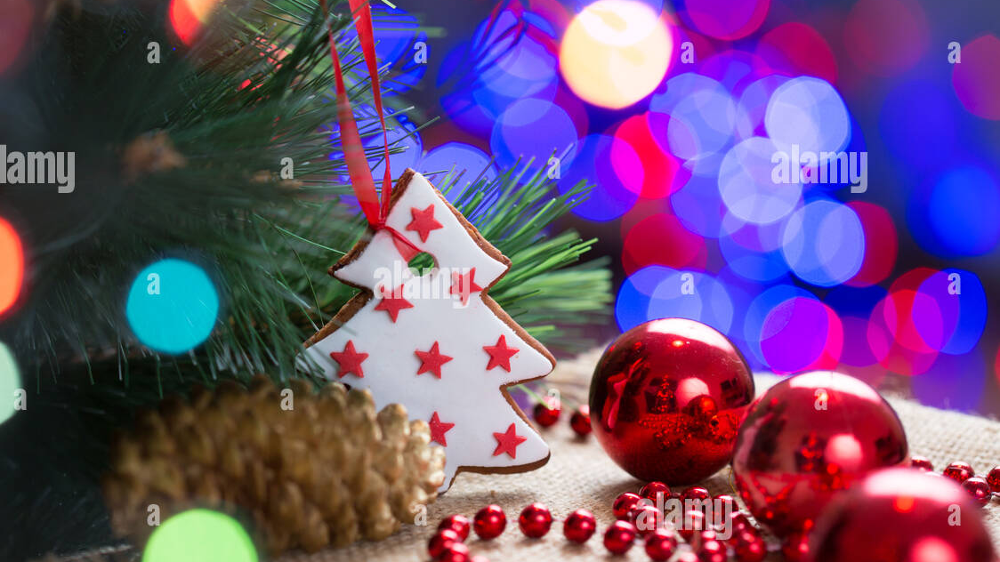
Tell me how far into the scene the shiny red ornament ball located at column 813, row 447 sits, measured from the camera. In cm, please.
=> 28.7
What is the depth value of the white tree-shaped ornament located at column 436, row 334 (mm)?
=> 330
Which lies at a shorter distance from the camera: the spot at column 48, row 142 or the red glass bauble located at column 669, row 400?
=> spot at column 48, row 142
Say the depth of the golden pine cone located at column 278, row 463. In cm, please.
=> 28.2
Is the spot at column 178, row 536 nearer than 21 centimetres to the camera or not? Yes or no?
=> No
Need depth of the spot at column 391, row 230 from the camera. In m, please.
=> 0.325
